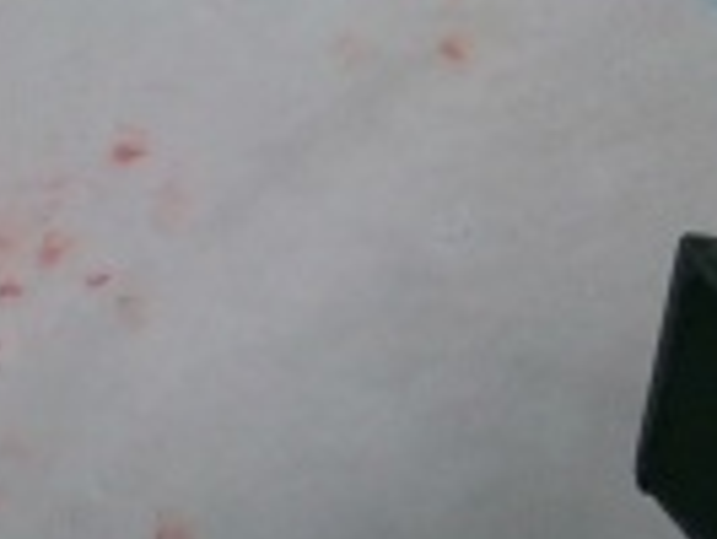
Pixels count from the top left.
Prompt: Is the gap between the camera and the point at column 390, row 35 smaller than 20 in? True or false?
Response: True

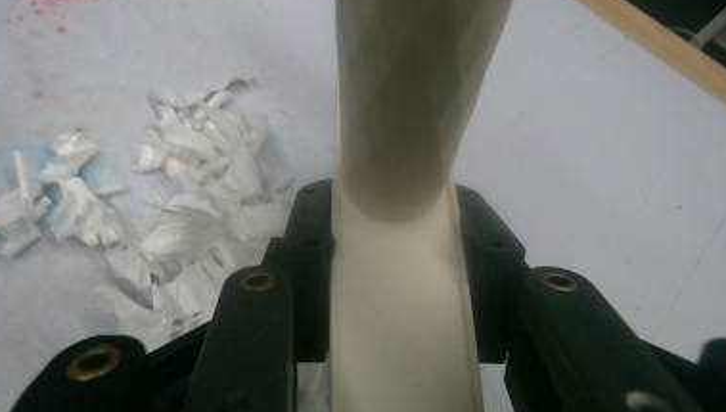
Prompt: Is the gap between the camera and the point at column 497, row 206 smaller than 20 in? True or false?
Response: True

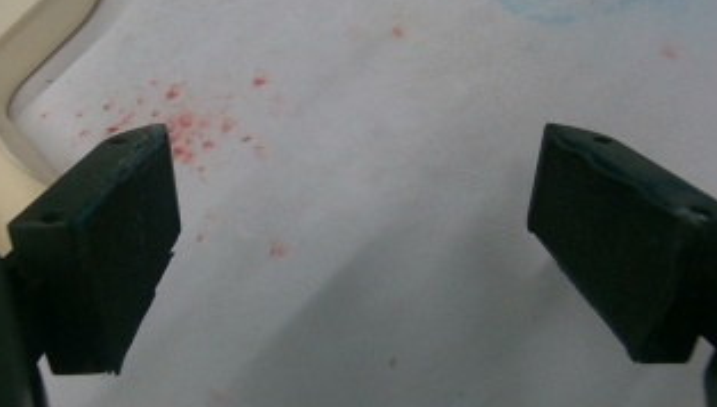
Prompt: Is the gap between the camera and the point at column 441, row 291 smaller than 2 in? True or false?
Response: False

